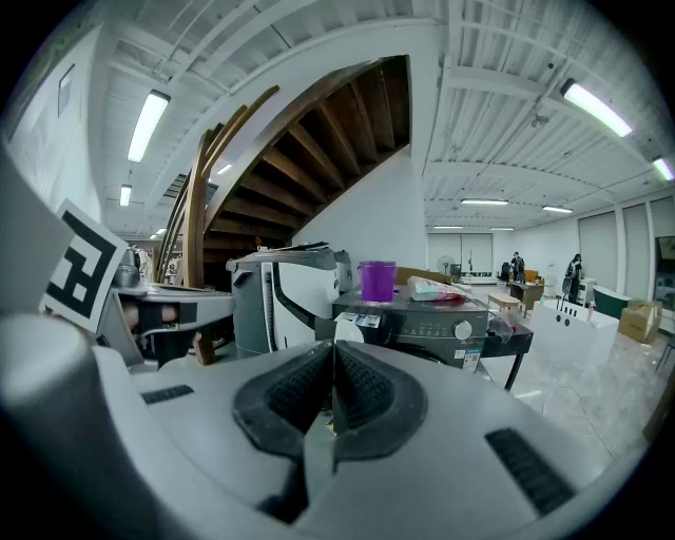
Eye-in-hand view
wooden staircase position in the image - (315, 149)
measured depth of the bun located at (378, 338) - bun not found
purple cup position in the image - (377, 282)
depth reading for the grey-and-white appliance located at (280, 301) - 84.5 cm
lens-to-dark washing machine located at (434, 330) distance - 48.2 cm
